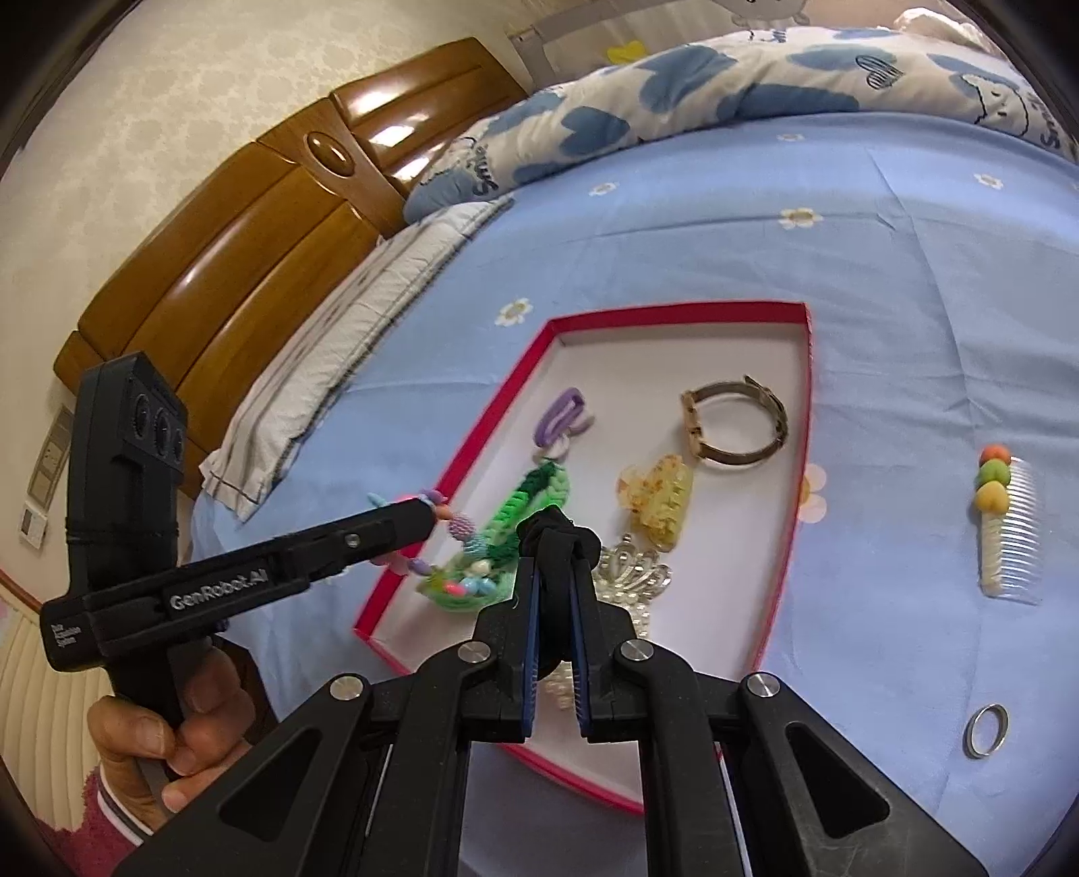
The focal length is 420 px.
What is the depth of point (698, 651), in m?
0.162
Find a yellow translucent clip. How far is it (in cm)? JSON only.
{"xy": [657, 498], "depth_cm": 19.4}
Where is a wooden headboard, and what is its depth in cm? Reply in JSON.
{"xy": [241, 263], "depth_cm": 69.8}
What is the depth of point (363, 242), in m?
0.906
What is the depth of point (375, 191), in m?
0.898
